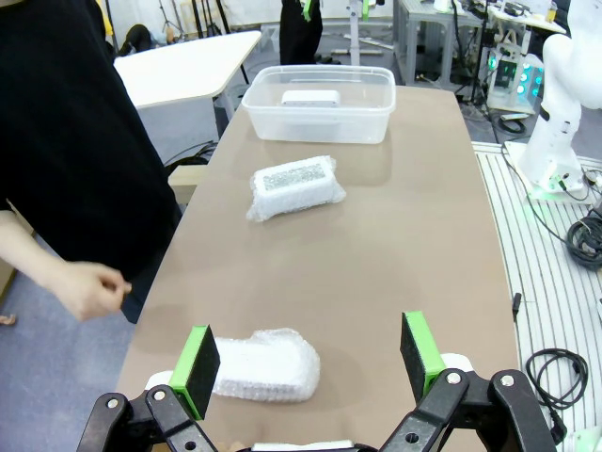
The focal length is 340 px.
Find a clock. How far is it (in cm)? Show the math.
Location: (309, 97)
Opposite edges: (282, 98), (340, 98)
Span in pixels = 340 - 282 = 58 px
Actual span: about 13.1 cm
Depth = focal length * actual span / span in pixels = 340 * 13.1 / 58 = 76.8 cm
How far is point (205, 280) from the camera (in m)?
0.548
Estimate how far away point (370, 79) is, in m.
0.773
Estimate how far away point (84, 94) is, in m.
0.452
